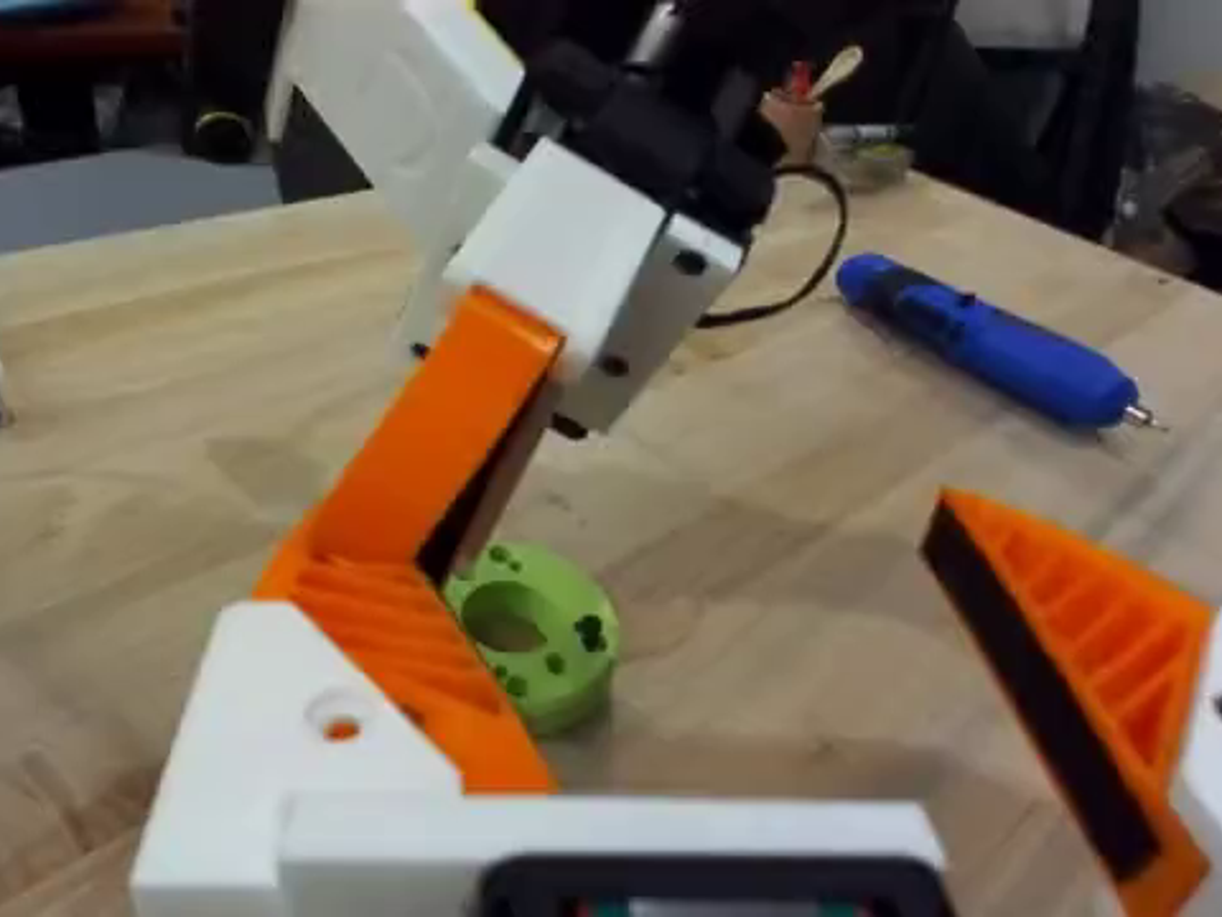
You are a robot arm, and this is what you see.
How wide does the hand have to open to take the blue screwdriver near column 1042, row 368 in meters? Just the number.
0.043
